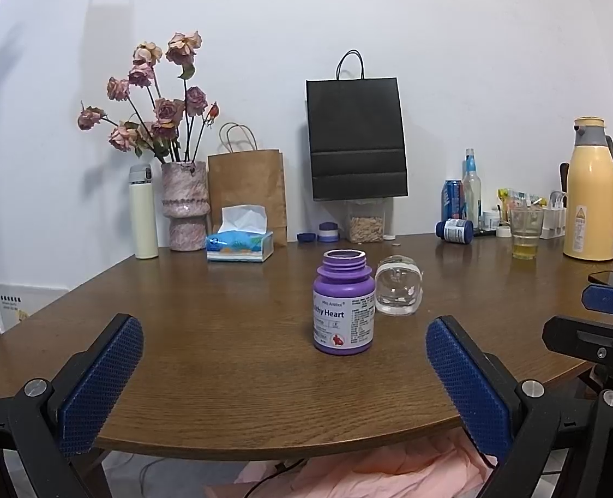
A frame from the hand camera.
lens-to-spot at (x=446, y=177) distance:
100 centimeters
measured depth of the spot at (x=339, y=224):
100 centimeters
depth order the spot at (x=354, y=477) vs the spot at (x=503, y=67) - farther:
the spot at (x=503, y=67)
sensor-to-spot at (x=451, y=7) distance:
89 centimeters
depth at the spot at (x=474, y=10):
90 centimeters
